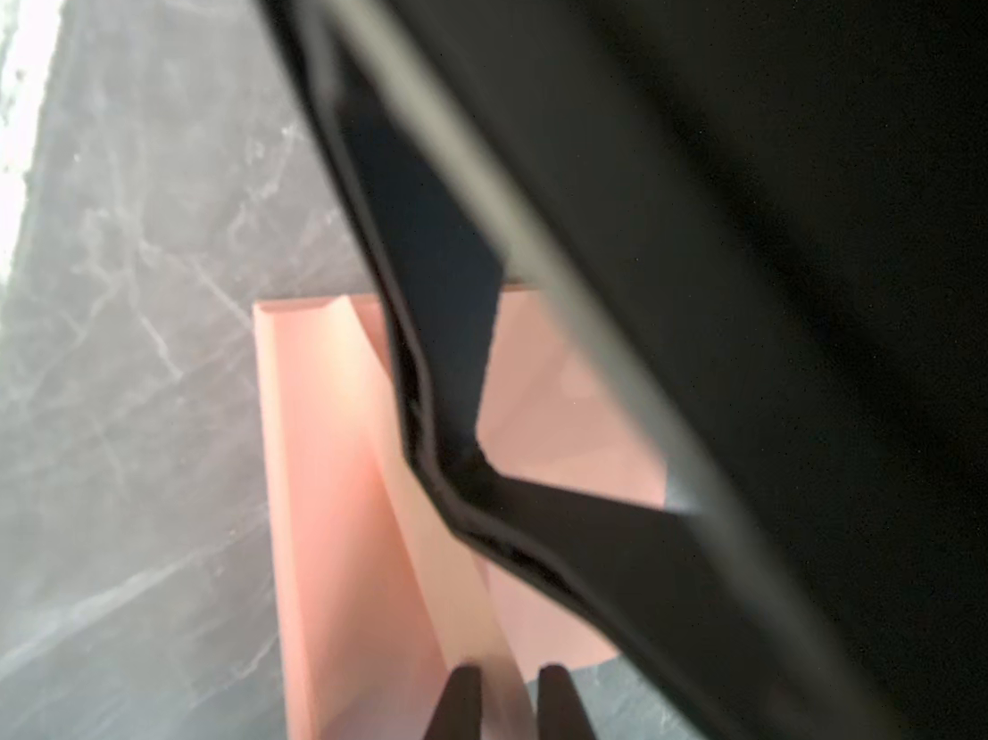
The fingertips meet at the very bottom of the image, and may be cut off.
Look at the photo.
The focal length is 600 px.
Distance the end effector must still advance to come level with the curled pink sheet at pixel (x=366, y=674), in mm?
6
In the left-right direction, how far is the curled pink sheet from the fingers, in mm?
left 26
